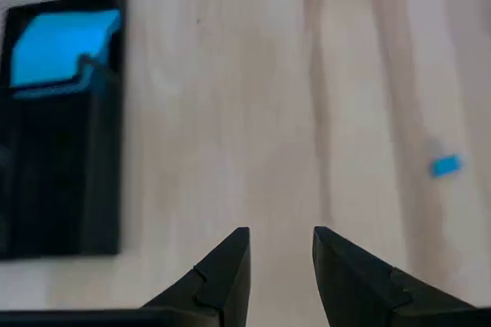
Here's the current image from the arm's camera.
What forward advance puts the fingertips level with the organizer near (29, 149)? Answer in centimeters. Tell me briefly. Looks like 12.4 cm.
How much left-right adjustment before the fingers are lined up with the organizer near (29, 149)? Answer in centimeters. Tell me briefly. About 16.8 cm to the left.
